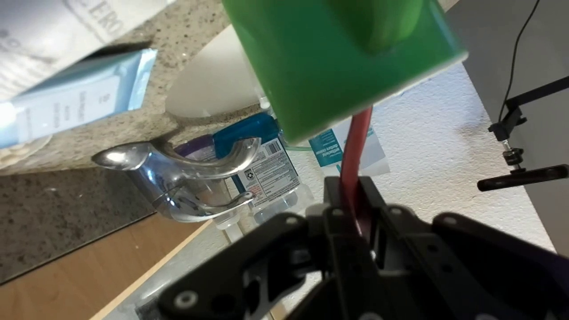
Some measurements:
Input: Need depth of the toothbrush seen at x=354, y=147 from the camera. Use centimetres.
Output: 14.3 centimetres
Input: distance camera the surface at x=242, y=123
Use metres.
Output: 0.577 metres
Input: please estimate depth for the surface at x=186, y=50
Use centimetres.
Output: 20.8 centimetres
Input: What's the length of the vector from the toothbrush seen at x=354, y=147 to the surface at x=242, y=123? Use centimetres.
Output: 45.2 centimetres
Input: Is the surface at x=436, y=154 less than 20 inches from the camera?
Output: No
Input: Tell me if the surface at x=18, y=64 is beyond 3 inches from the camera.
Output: Yes
